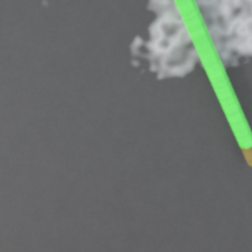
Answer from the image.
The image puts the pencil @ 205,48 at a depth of 21.8 centimetres.
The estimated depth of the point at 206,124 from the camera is 24.5 centimetres.
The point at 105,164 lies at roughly 24.9 centimetres from the camera.
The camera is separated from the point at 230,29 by 22.3 centimetres.
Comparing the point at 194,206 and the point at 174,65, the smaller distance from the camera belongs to the point at 174,65.
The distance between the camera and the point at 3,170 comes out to 24.4 centimetres.
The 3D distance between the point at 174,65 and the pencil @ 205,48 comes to 1.8 centimetres.
